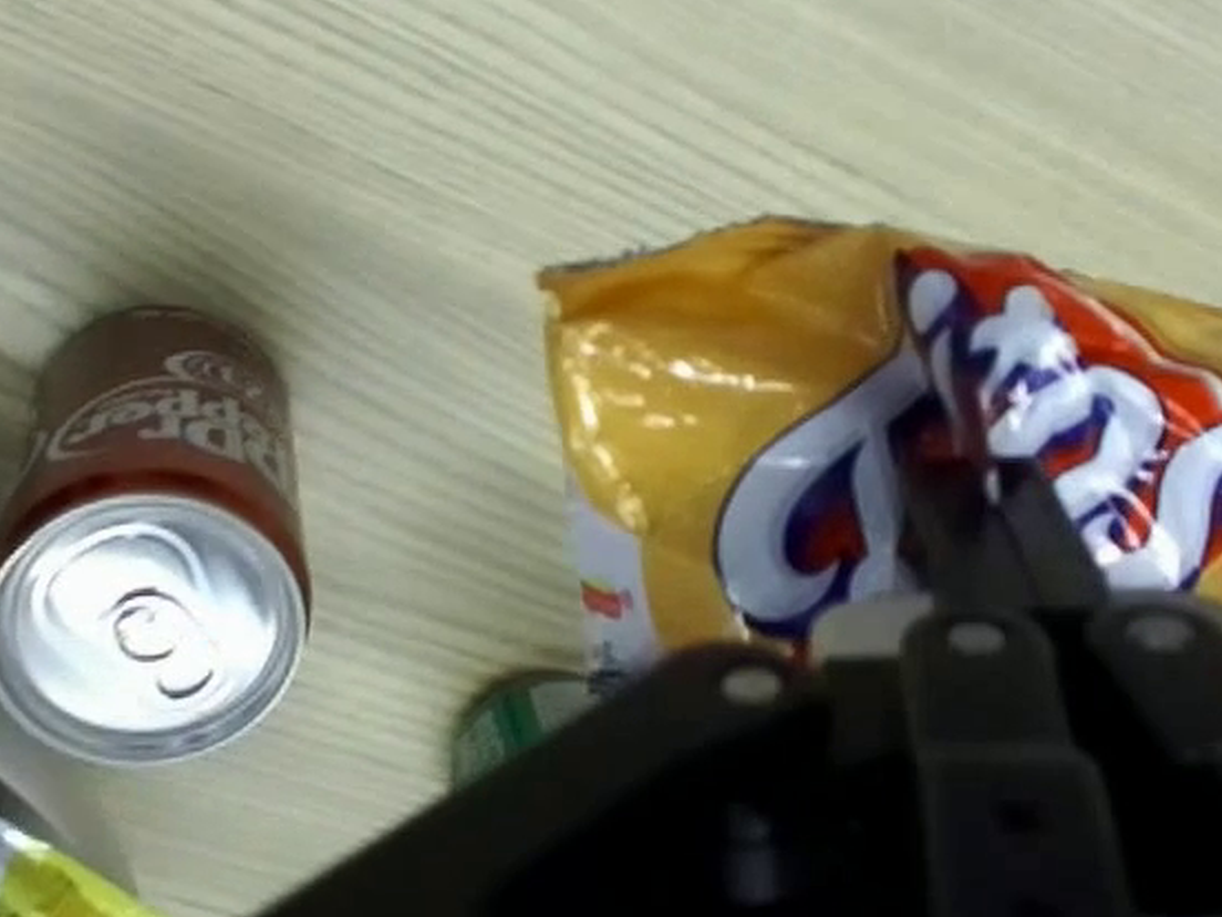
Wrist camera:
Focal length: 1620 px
Q1. For my lab report, what is the width of the red-brown Dr Pepper can?
A1. The red-brown Dr Pepper can is approximately 5.4 cm in width.

Q2. Need the closer of the orange chip bag and the red-brown Dr Pepper can to the camera.
A2. Of the orange chip bag and the red-brown Dr Pepper can, the camera is closer to the orange chip bag.

Q3. What distance separates the orange chip bag at <791, 351> from the red-brown Dr Pepper can at <142, 594>?
A3. Taking depth into account, the orange chip bag at <791, 351> and the red-brown Dr Pepper can at <142, 594> are 16.1 cm apart.

